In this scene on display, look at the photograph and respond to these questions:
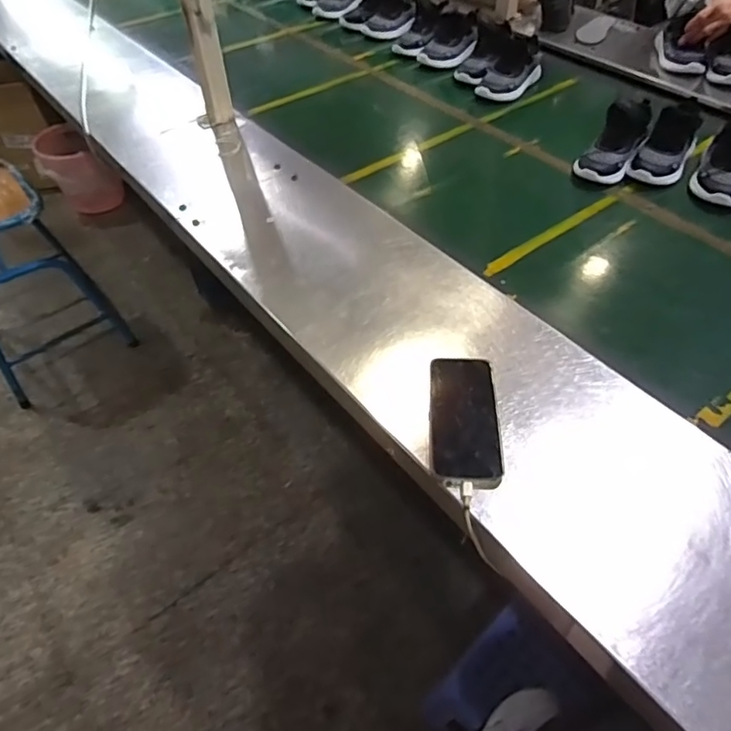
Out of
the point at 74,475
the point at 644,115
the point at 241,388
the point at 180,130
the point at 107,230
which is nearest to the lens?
the point at 644,115

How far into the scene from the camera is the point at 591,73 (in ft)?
3.94

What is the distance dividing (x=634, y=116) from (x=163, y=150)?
82.2 centimetres

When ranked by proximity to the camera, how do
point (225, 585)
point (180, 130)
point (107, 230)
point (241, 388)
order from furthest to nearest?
point (107, 230) > point (241, 388) > point (225, 585) > point (180, 130)

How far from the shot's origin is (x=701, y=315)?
2.406 feet

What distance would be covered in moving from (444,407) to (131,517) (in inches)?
37.43

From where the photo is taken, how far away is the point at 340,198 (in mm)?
902

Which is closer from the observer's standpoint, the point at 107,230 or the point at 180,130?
the point at 180,130

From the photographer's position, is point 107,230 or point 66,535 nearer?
point 66,535

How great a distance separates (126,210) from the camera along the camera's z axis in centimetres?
183.4

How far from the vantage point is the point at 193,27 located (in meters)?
0.90

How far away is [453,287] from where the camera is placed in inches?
29.60

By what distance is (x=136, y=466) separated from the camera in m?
1.35

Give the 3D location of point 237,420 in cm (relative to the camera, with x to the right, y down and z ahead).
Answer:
(-33.2, 14.1, 145.7)

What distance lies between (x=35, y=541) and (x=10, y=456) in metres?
0.23

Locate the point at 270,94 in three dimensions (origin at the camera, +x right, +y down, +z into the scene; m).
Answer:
(-0.214, -0.611, 1.233)

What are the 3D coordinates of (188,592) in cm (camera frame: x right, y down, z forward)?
(-36.8, 47.0, 118.7)

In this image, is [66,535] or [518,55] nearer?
[518,55]

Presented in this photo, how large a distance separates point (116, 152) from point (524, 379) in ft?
2.67

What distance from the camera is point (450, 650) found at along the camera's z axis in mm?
1130

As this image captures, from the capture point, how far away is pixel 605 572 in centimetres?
53.4

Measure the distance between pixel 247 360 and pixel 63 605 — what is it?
68.0 cm

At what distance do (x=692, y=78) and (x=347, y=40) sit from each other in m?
0.80
